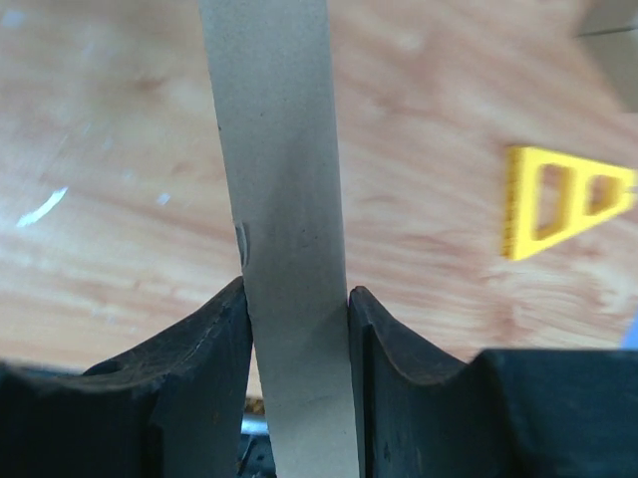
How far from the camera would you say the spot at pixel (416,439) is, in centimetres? ~5.6 cm
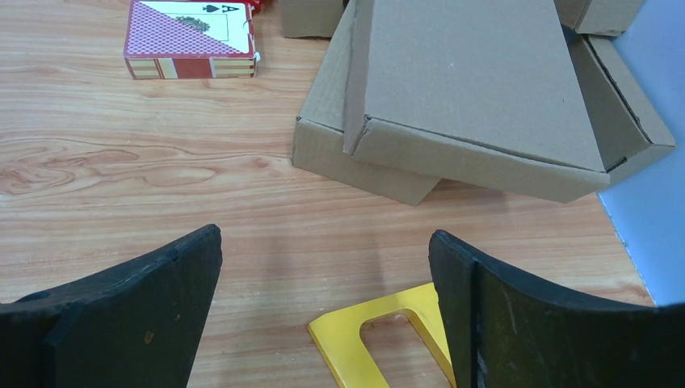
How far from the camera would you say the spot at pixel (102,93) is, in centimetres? ~24.7 cm
